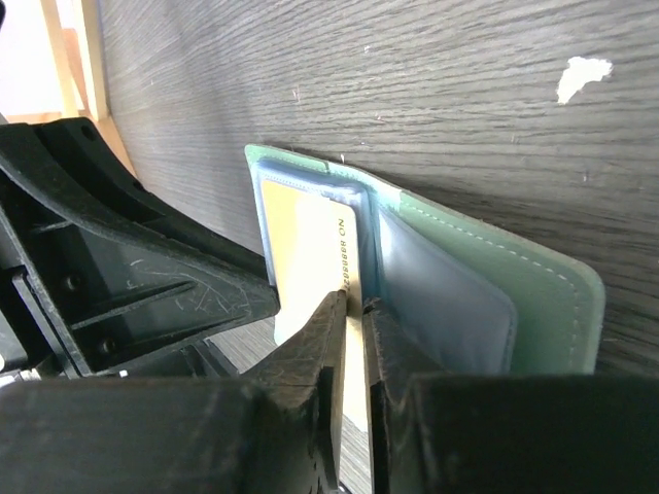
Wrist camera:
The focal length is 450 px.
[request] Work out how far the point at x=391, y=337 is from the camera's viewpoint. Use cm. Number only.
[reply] 10.3
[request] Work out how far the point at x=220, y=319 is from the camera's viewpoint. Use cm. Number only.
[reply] 19.2
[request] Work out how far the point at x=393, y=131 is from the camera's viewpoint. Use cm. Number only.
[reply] 12.3
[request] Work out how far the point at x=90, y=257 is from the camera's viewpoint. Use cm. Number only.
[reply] 18.1
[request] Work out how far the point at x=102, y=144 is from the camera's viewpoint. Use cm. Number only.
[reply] 21.2
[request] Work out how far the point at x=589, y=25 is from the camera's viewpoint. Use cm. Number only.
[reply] 7.3
